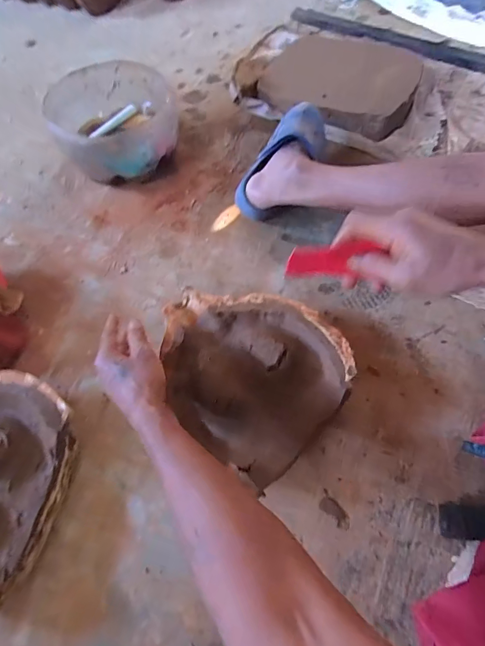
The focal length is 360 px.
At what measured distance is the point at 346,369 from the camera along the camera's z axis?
0.476 metres

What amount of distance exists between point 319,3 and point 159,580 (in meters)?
1.370

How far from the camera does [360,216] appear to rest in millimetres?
349

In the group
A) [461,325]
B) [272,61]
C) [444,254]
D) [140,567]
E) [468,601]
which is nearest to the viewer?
[444,254]

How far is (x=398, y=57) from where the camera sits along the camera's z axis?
80.3 centimetres

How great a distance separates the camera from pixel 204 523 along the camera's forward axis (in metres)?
0.281

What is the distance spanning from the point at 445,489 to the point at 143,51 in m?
1.254

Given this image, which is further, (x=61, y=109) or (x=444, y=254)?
(x=61, y=109)

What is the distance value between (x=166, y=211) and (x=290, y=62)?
45.7cm

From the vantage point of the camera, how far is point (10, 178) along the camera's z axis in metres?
0.748

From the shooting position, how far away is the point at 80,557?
443 millimetres

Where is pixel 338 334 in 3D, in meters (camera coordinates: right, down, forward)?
(0.134, 0.016, 0.503)

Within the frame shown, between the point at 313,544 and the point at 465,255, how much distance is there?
0.372 m

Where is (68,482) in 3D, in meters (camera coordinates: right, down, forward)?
(-0.229, 0.210, 0.472)

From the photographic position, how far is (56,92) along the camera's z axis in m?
0.719

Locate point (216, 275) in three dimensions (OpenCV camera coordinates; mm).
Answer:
(-46, -83, 632)

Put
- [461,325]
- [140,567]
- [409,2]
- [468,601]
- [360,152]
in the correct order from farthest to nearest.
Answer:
[409,2]
[360,152]
[461,325]
[140,567]
[468,601]

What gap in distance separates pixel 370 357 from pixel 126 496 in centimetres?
39.5

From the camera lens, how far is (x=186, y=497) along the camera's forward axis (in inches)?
11.85

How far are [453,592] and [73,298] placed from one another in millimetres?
644

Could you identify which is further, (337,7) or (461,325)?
(337,7)

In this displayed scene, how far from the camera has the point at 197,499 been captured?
29.6 centimetres

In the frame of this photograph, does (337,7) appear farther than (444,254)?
Yes
